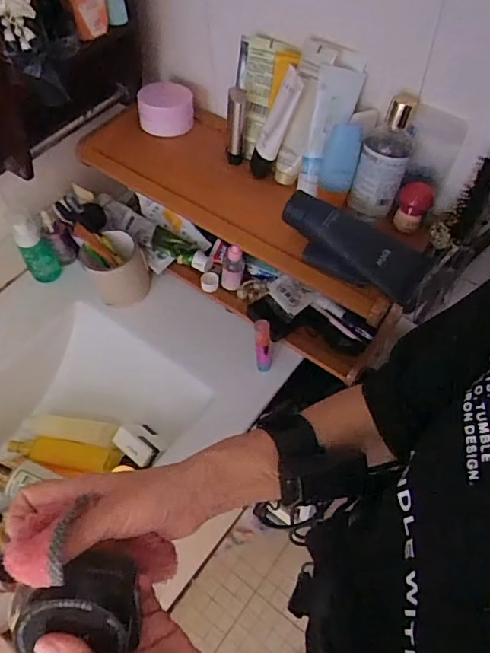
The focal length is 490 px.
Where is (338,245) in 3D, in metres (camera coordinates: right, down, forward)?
(0.105, -0.090, 0.551)

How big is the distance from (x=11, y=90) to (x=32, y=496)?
0.474m

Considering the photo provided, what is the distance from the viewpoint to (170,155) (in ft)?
2.272

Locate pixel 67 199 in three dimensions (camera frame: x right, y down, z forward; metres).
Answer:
(-0.254, -0.181, 0.707)

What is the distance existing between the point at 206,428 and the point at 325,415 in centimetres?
29.1

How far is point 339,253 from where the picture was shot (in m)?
0.552

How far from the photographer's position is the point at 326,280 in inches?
22.48

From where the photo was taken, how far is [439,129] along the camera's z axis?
542 mm

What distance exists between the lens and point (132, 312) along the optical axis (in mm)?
764

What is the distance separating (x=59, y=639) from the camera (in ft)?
0.950

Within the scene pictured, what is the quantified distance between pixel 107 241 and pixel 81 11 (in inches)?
11.44

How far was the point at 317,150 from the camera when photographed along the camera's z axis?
0.601m

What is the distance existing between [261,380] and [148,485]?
0.360 meters

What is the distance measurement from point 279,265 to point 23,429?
18.99 inches

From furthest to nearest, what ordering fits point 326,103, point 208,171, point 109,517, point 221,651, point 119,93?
point 221,651, point 119,93, point 208,171, point 326,103, point 109,517

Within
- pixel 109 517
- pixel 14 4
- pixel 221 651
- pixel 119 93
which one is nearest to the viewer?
pixel 109 517

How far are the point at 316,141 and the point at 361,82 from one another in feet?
0.268

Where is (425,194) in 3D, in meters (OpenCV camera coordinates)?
(0.209, -0.152, 0.571)

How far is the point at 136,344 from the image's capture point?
0.741 metres

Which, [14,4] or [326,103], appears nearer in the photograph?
[14,4]

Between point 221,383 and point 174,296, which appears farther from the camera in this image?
point 174,296

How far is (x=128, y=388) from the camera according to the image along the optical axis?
75.8cm

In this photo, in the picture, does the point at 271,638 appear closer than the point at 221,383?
No
